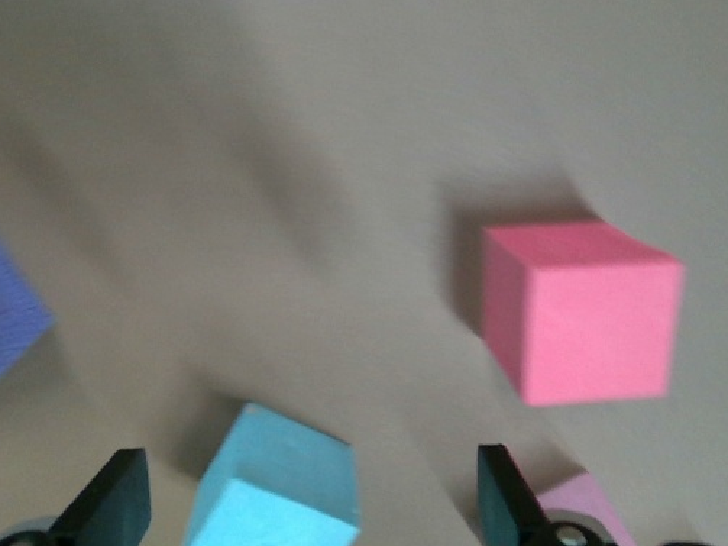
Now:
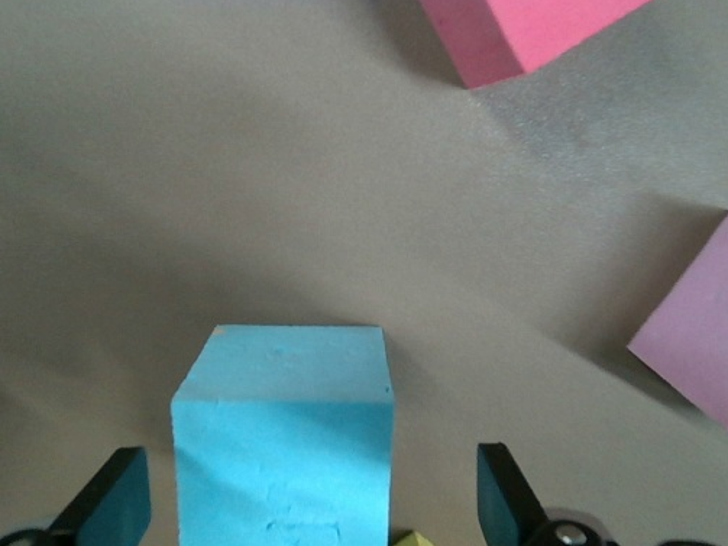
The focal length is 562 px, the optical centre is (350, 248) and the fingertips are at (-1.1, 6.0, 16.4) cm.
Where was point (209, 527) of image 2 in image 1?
out of view
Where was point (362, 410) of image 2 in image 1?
[336, 523]
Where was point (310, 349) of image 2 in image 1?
[307, 453]
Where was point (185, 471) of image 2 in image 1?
[207, 510]
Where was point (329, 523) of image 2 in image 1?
out of view
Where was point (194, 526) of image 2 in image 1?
out of view
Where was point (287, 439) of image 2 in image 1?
[282, 521]
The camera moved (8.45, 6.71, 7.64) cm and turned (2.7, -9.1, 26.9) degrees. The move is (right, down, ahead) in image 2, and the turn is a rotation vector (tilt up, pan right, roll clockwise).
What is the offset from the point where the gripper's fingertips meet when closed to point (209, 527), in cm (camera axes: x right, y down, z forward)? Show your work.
Match in image 1: out of view, so can't triangulate
Depth: about 16.0 cm
Right of the camera = (x - centre x) * depth / focal length = (209 - 350) * 16.0 / 562 = -4.0 cm
Down from the camera = (y - centre y) * depth / focal length = (527 - 248) * 16.0 / 562 = 7.9 cm
From the fingertips = (right, down, depth) - fingertips = (-4.0, 7.9, 16.0) - (-1.1, 6.0, 16.4) = (-2.9, 1.9, -0.4) cm
Is that point where the fingertips would close? no
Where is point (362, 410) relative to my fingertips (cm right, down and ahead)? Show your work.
Match in image 1: (336, 523)
Lens distortion: small
Corrected for the turn = (336, 523) rotated by (-2.7, 9.1, -26.9) degrees = (563, 518)
Shift in x = 563 - 362 = 201 px
Pixels from centre = 563 - 350 = 213 px
Depth = (focal length * move right - pixels from centre * move ahead) / shift = (562 * 8.45 - 213 * 7.64) / 201 = (4748.9 - 1627.32) / 201 = 3121.58 / 201 = 15.5 cm
Right of the camera = (x - centre x) * depth / focal length = (362 - 350) * 15.5 / 562 = 0.3 cm
Down from the camera = (y - centre y) * depth / focal length = (410 - 248) * 15.5 / 562 = 4.5 cm
From the fingertips = (right, down, depth) - fingertips = (0.3, 4.5, 15.5) - (-1.1, 6.0, 16.4) = (1.4, -1.5, -0.9) cm
Is that point where the fingertips would close? maybe
